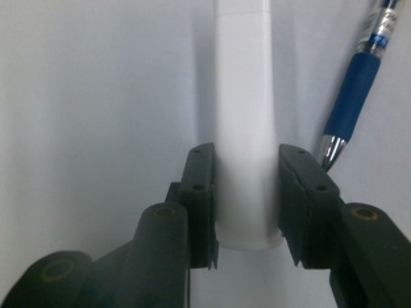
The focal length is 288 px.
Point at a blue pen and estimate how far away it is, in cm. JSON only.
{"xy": [356, 91], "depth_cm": 11.9}
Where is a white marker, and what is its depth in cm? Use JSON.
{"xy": [243, 91], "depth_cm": 9.0}
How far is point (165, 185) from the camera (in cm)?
12.2
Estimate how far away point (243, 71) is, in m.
0.090
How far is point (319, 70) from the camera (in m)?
0.129
